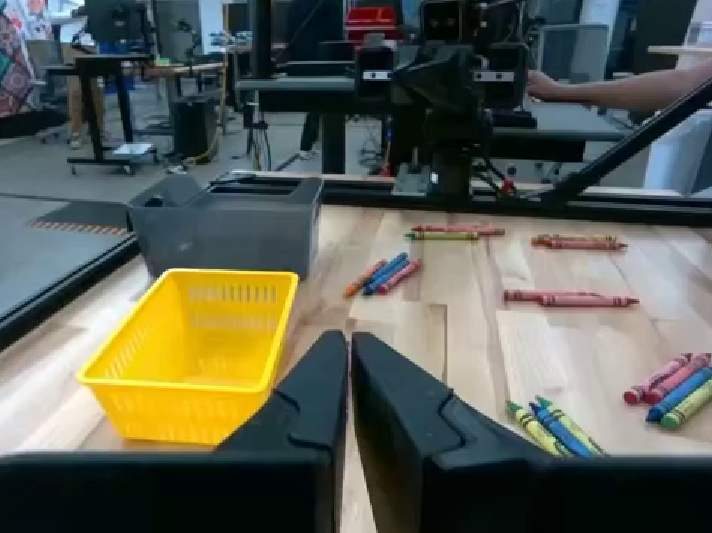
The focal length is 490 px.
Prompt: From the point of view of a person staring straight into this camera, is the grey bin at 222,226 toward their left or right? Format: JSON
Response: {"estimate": "right"}

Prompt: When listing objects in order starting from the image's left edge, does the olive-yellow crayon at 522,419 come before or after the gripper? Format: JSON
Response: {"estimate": "after"}

